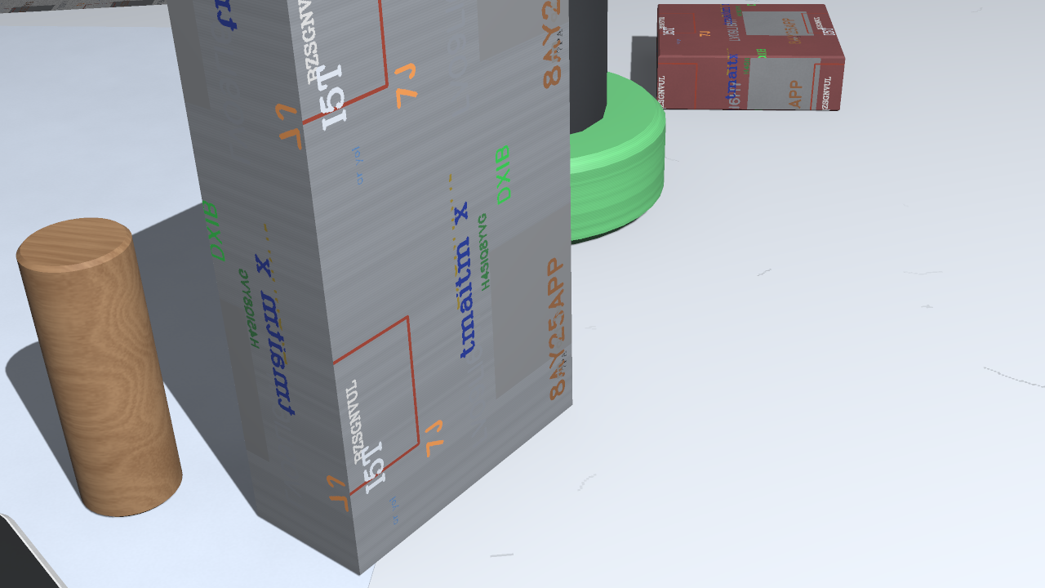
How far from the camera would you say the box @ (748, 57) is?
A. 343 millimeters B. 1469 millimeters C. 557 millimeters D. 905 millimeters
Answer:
C. 557 millimeters
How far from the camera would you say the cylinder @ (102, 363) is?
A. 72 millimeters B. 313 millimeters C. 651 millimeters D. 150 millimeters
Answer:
B. 313 millimeters
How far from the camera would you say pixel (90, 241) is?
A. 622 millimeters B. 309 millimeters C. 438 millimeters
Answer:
B. 309 millimeters
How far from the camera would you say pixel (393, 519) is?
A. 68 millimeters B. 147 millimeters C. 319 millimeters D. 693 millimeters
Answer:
C. 319 millimeters
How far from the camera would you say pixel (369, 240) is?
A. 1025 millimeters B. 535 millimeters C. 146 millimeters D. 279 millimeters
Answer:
D. 279 millimeters
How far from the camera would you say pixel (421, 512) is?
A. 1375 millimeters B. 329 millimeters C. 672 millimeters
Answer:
B. 329 millimeters
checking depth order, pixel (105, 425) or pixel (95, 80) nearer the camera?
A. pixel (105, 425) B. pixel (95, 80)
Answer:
A. pixel (105, 425)
